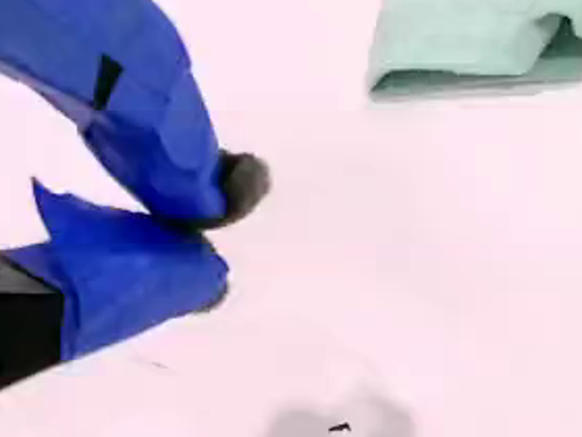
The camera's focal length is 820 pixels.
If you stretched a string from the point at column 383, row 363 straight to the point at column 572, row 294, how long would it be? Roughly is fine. That's roughly 43 mm.
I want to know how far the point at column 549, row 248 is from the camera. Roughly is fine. Maybe 174 mm.
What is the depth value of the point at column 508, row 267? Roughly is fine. 177 mm.
